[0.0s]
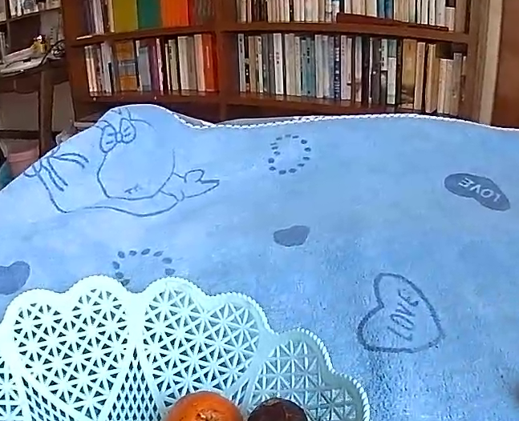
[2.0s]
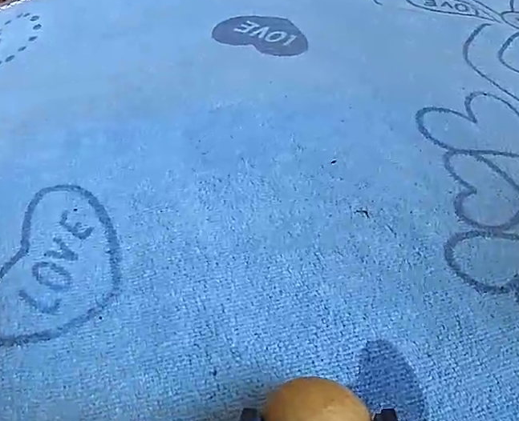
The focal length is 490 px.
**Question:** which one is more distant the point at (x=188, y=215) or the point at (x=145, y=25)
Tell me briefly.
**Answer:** The point at (x=145, y=25) lies farther out.

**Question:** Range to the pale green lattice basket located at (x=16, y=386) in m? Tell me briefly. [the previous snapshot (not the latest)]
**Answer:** Somewhere near 0.225 metres.

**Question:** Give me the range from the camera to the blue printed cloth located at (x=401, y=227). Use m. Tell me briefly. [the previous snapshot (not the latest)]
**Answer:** Around 0.412 metres.

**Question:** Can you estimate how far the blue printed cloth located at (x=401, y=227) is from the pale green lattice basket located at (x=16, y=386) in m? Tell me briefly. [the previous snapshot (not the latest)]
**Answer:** About 0.322 metres apart.

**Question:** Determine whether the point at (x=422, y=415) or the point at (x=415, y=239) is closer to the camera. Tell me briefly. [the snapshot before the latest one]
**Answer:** That would be the point at (x=422, y=415).

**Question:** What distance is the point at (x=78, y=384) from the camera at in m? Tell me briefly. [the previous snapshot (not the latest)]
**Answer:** It's 0.243 metres away.

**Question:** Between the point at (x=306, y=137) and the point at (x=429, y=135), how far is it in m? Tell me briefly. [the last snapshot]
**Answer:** About 0.063 metres.

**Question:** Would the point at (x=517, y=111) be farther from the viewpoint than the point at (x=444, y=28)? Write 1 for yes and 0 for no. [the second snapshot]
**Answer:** 0

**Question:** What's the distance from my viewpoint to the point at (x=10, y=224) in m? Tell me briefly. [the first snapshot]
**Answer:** About 0.353 metres.

